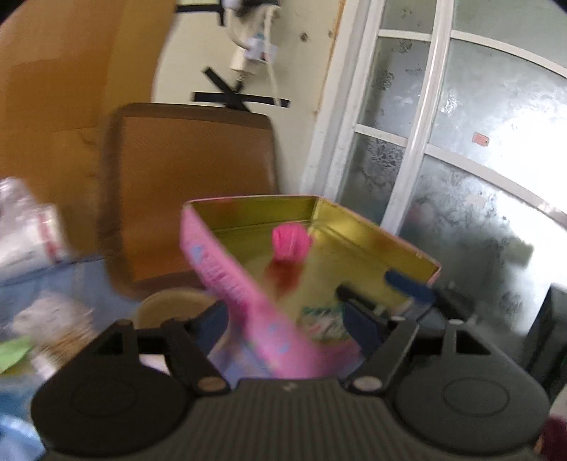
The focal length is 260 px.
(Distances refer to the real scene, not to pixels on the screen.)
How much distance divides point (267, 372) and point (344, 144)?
569 millimetres

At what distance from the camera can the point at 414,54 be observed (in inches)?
17.19

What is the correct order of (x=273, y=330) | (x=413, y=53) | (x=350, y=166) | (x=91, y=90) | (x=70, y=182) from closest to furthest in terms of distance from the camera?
(x=273, y=330) < (x=91, y=90) < (x=70, y=182) < (x=413, y=53) < (x=350, y=166)

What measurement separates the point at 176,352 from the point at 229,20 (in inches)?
20.91

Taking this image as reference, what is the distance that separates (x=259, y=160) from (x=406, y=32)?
1.580 feet

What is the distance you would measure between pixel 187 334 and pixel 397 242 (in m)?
0.42

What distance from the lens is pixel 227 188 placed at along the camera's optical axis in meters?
0.48

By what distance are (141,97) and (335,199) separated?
20.66 inches

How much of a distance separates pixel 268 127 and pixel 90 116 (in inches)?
13.99

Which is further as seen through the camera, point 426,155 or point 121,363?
point 426,155

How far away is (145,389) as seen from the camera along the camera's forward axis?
52mm

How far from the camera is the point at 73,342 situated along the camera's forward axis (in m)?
0.15

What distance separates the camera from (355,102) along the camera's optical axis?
1.890 feet

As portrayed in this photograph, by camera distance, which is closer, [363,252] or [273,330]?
[273,330]

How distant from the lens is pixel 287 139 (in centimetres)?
59.3

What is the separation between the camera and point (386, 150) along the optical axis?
0.56 m

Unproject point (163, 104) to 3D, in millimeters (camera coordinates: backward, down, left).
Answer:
(-361, -232, 210)

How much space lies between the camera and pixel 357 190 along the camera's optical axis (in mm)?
642

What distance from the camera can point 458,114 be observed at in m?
0.39

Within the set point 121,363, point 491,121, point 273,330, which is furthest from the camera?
point 491,121

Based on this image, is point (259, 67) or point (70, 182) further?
point (259, 67)

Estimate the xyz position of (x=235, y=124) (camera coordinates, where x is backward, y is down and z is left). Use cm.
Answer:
(-45.6, -22.4, 10.2)

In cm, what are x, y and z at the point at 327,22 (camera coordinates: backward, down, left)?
(-48.1, -55.0, -9.7)
